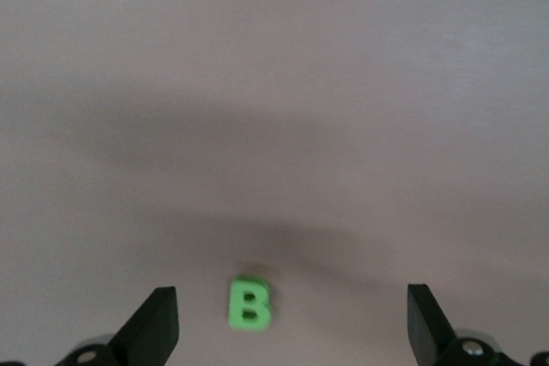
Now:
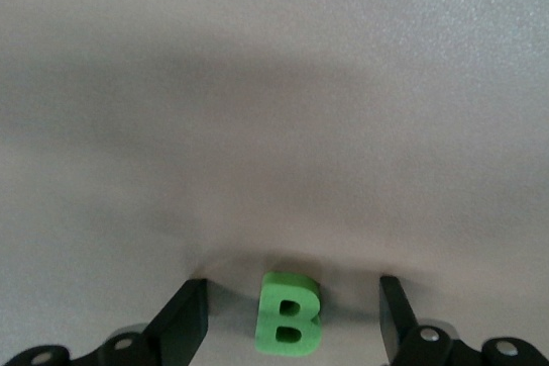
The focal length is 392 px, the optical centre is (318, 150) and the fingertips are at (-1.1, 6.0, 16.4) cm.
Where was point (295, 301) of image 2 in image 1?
[252, 293]
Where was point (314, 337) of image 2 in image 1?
[267, 317]
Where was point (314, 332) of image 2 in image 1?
[266, 314]
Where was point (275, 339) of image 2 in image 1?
[241, 319]
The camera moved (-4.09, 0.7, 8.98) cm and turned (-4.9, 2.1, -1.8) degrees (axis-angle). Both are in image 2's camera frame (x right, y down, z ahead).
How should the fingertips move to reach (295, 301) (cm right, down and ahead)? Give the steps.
In image 1: (252, 293)
Lens distortion: small
Corrected for the turn = (252, 293) rotated by (4.9, -2.1, 1.8) degrees = (235, 255)
Parallax in x = 235 - 295 = -60 px
Pixels from centre = 235 - 318 = -83 px
Depth = (focal length × move right - pixels from centre × move ahead) / parallax = (392 × (-4.09) - (-83) × 8.98) / (-60) = (-1603.28 - (-745.34)) / (-60) = -857.94 / (-60) = 14.3 cm
Right of the camera = (x - centre x) × depth / focal length = (295 - 318) × 14.3 / 392 = -0.8 cm
Down from the camera = (y - centre y) × depth / focal length = (301 - 150) × 14.3 / 392 = 5.5 cm
Offset = (right, down, depth) - fingertips = (-0.8, 5.5, 14.3) - (-1.1, 6.0, 16.4) = (0.3, -0.5, -2.1) cm
Between the fingers? yes
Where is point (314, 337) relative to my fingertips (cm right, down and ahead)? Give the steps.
In image 1: (267, 317)
Lens distortion: small
Corrected for the turn = (267, 317) rotated by (4.9, -2.1, 1.8) degrees = (250, 278)
Parallax in x = 250 - 314 = -64 px
Pixels from centre = 250 - 318 = -68 px
Depth = (focal length × move right - pixels from centre × move ahead) / parallax = (392 × (-4.09) - (-68) × 8.98) / (-64) = (-1603.28 - (-610.64)) / (-64) = -992.64 / (-64) = 15.5 cm
Right of the camera = (x - centre x) × depth / focal length = (314 - 318) × 15.5 / 392 = -0.2 cm
Down from the camera = (y - centre y) × depth / focal length = (337 - 150) × 15.5 / 392 = 7.4 cm
Offset = (right, down, depth) - fingertips = (-0.2, 7.4, 15.5) - (-1.1, 6.0, 16.4) = (0.9, 1.4, -0.9) cm
Between the fingers? maybe
